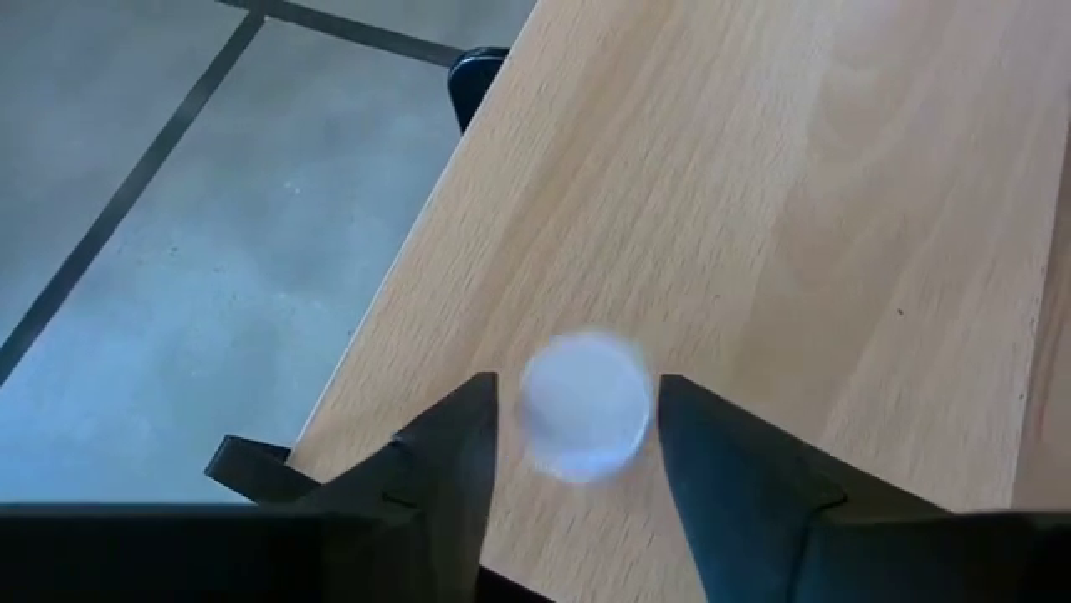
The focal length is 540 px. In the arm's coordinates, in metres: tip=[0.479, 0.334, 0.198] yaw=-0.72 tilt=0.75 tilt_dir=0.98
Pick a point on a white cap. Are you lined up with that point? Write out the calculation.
White cap: at (586, 379)
Where the gripper would land if lowered straight down: (589, 400)
Gap right in the image ≈ 0.000 m
Gap up in the image ≈ 0.001 m
Image right, in the arm's axes = (cos(yaw), sin(yaw)) = (cos(-0.72), sin(-0.72)) = (0.752, -0.659)
Image up, in the arm's axes = (-sin(yaw), cos(yaw)) = (0.659, 0.752)
Move = gap right · image right + gap up · image up = 0.000 · (0.752, -0.659) + 0.001 · (0.659, 0.752) = (0.001, 0.001) m
Target = tip + move = (0.479, 0.334) + (0.001, 0.001) = (0.480, 0.335) m
Distance to move = √(0.001² + 0.001²) = 0.001 m
Lined up (within 0.02 m)? 0.001 < 0.02, so yes
